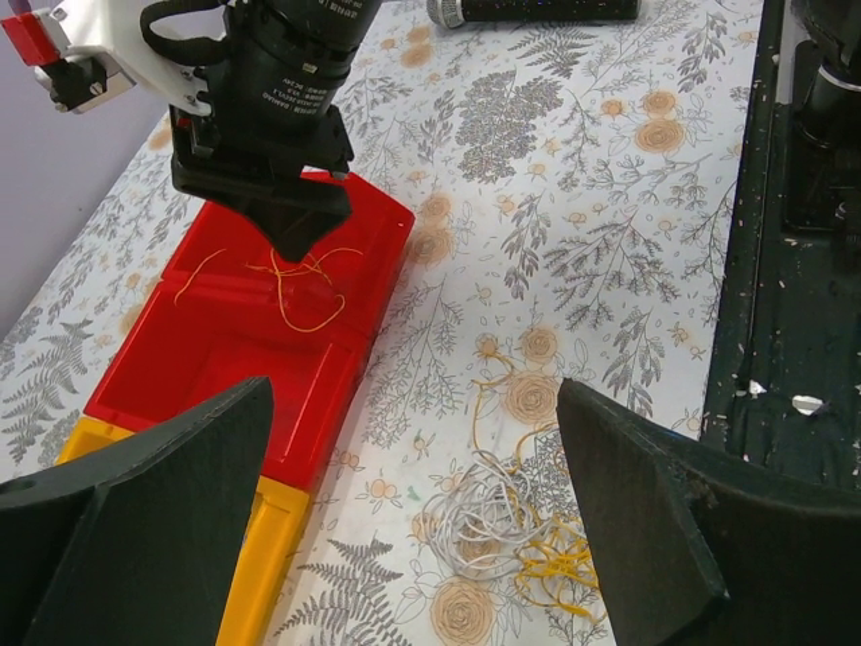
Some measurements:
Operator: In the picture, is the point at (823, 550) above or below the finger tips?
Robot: below
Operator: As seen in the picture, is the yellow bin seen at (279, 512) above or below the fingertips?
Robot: below
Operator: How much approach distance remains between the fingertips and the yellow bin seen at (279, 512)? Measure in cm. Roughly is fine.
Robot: 5 cm
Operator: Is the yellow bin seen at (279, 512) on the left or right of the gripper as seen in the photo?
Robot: left
